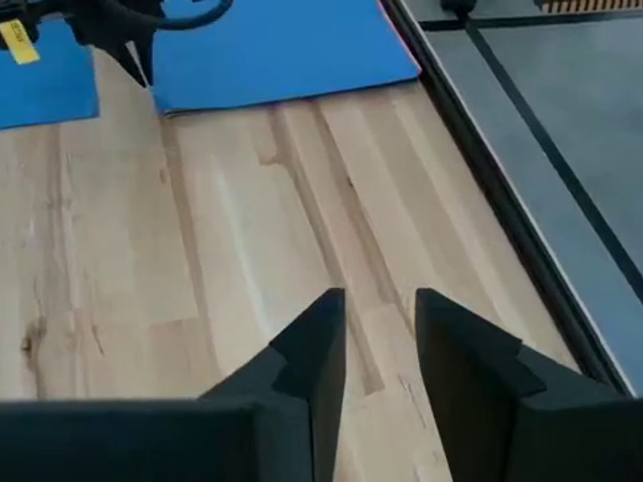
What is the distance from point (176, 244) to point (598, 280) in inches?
68.77

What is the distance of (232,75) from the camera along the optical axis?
1.631ft

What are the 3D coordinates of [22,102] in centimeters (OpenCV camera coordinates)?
(-29.8, -13.8, 44.6)

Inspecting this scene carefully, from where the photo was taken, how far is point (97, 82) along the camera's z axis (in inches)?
18.59

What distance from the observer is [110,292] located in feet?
1.213

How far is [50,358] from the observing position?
0.340 m

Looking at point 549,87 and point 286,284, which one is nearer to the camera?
point 286,284

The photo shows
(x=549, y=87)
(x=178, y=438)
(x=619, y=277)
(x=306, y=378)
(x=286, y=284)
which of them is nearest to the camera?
(x=178, y=438)

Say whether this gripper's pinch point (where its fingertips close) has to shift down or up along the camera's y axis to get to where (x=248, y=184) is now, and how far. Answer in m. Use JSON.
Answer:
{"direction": "up", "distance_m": 0.075}

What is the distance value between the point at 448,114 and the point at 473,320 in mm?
476

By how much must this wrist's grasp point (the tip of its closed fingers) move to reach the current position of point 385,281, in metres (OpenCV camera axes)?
(0.044, 0.020, 0.299)

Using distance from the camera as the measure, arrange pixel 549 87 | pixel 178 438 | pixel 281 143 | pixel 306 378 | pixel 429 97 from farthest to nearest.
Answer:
1. pixel 549 87
2. pixel 429 97
3. pixel 281 143
4. pixel 306 378
5. pixel 178 438

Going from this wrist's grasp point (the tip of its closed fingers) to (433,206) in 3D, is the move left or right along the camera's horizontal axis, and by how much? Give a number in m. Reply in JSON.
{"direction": "right", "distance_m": 0.103}

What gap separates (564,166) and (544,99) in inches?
16.12

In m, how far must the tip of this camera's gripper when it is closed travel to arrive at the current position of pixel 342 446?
0.268

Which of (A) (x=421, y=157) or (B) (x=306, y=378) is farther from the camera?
(A) (x=421, y=157)

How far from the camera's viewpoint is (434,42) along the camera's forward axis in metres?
2.153

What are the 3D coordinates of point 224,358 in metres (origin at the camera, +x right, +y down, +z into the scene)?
(-0.078, 0.095, 0.357)

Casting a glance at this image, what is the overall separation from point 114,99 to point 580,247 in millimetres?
1785

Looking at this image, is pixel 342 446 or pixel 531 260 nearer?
pixel 342 446

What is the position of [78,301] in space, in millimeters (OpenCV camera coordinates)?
(-198, 50, 363)

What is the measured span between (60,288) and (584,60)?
274.6 centimetres

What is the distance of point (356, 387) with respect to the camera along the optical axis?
359 millimetres

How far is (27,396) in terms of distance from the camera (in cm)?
32.7

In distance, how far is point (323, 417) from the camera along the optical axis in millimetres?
72

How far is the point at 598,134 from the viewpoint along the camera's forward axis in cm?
204.3

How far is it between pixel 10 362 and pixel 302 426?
0.370 meters
